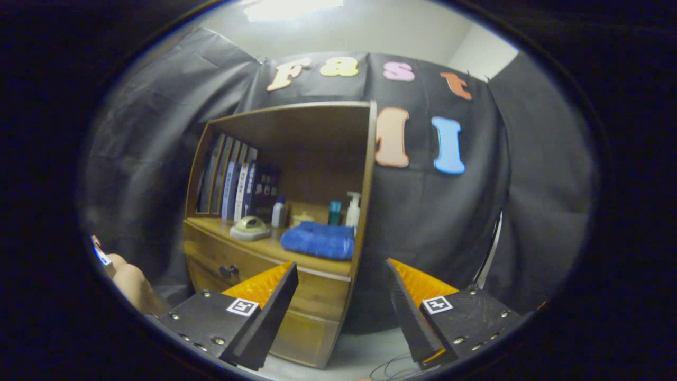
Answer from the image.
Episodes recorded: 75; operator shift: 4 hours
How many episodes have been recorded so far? 75 episodes
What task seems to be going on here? A gripper seems to be facing a wooden cabinet, perhaps to handle its contents, though the exact task isn't clear.
What's the front-to-back distance from the point seen at column 264, row 246 to the wooden hutch seen at column 295, row 121, relative to the camera? I need it in cm. 9.0
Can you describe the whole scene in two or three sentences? A wooden cabinet with an open upper shelf stands against black sheeting, holding upright books, a few bottles and a blue folded cloth. Colourful letters are fixed to the backdrop above and beside it. Two gripper fingers with orange parts and black-and-white markers reach in from the bottom, and part of a person's hand or limb shows at the left.
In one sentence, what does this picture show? A fisheye view past two gripper fingers shows a wooden cabinet with books, bottles and a folded blue cloth in front of a black draped backdrop.
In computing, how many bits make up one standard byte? Eight bits
